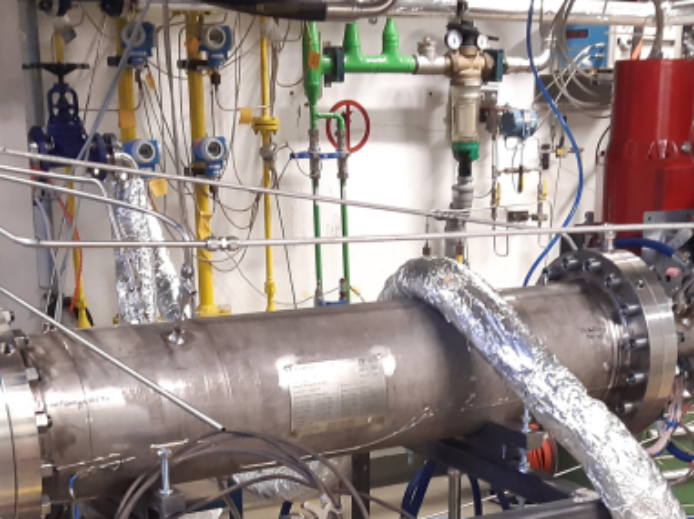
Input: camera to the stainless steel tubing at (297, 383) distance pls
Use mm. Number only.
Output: 1604
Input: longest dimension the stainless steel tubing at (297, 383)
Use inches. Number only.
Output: 33.4
